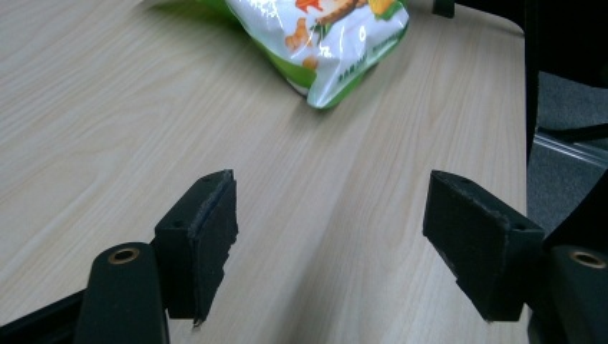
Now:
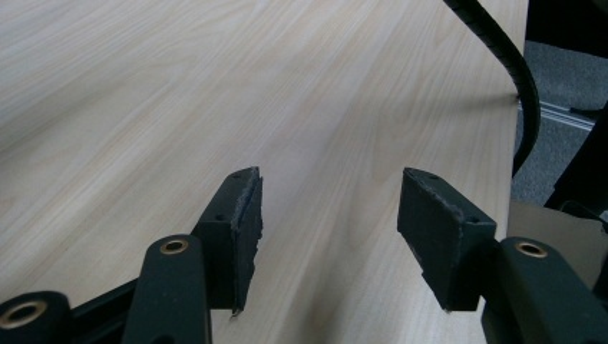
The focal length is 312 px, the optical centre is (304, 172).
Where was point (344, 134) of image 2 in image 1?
[324, 266]
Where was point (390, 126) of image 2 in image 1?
[381, 252]
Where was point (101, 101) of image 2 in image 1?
out of view
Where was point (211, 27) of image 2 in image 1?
[159, 92]
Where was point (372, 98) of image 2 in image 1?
[358, 206]
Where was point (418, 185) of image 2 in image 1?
on the gripper
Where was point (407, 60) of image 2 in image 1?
[399, 146]
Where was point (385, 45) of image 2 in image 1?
[372, 122]
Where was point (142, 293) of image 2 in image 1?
on the gripper
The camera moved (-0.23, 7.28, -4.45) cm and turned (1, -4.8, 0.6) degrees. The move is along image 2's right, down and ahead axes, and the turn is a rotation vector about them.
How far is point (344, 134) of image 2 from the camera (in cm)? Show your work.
Same point in image 1: (324, 266)
Lens distortion: small
Without the rotation = (324, 266) rotated by (-1, 4.8, -0.6) degrees = (352, 273)
Disparity in y = 273 - 134 = 139 px
Pixels from centre = 273 - 172 = 101 px
Depth = (focal length * move down - pixels from centre * move ahead) / disparity = (312 * 7.28 - 101 * (-4.45)) / 139 = (2271.36 - (-449.45)) / 139 = 2720.81 / 139 = 19.6 cm
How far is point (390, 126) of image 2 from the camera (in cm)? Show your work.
Same point in image 1: (381, 252)
Lens distortion: small
Without the rotation = (381, 252) rotated by (-1, 4.8, -0.6) degrees = (411, 259)
Disparity in y = 259 - 126 = 133 px
Pixels from centre = 259 - 172 = 87 px
Depth = (focal length * move down - pixels from centre * move ahead) / disparity = (312 * 7.28 - 87 * (-4.45)) / 133 = (2271.36 - (-387.15)) / 133 = 2658.51 / 133 = 20.0 cm
